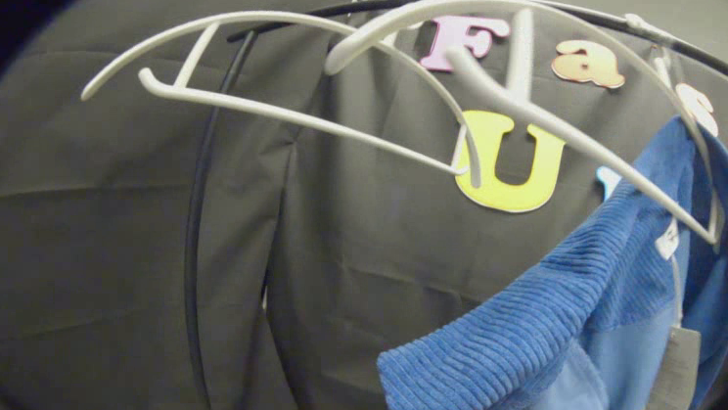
Find the distance between point <360, 342> and the camera.
approx. 32.2 inches
Give me the direct distance from point <151, 162> to point <228, 66>.
approx. 15.0 inches
Give me the depth of point <228, 66>.
approx. 30.5 inches
Report the depth value at point <306, 263>.
approx. 36.0 inches
i need the depth for point <411, 201>
approx. 32.6 inches
